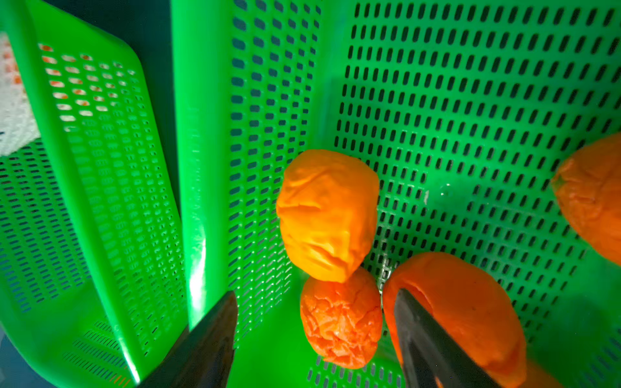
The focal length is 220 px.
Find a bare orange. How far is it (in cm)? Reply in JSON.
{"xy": [341, 319], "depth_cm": 14.1}
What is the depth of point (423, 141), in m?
0.151
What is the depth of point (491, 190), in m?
0.143
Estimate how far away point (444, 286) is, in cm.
12.3
